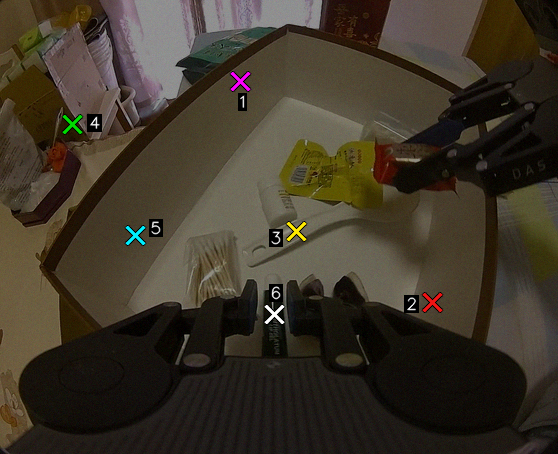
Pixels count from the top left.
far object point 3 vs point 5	Point 3
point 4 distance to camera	66.8 centimeters
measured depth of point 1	22.8 centimeters
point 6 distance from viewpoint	19.7 centimeters
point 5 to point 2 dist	24.6 centimeters
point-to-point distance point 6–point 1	21.6 centimeters
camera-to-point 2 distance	17.3 centimeters
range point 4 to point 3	92.4 centimeters
